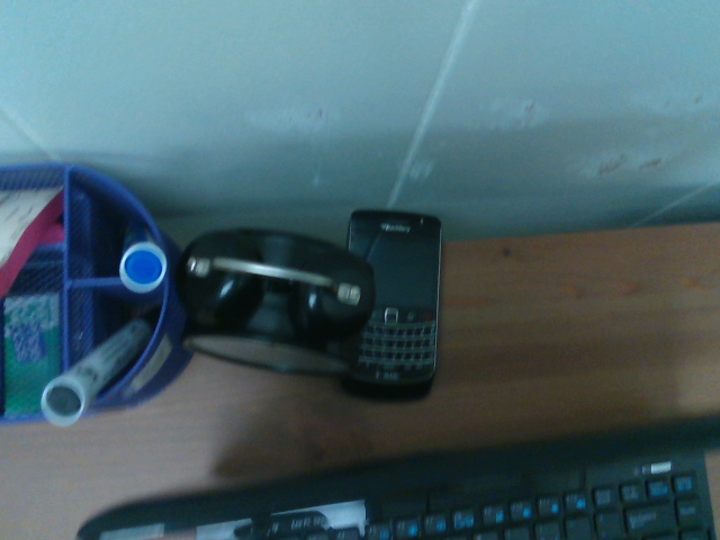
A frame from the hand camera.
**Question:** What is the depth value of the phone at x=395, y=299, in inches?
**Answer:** Close to 16.4 in.

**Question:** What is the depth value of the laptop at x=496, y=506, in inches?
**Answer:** Close to 15.1 in.

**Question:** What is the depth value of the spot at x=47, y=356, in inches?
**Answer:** Close to 15.3 in.

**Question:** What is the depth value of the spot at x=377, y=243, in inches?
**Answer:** Close to 16.6 in.

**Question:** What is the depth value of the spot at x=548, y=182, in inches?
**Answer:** Close to 17.6 in.

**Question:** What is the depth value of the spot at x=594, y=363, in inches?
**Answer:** Close to 17.2 in.

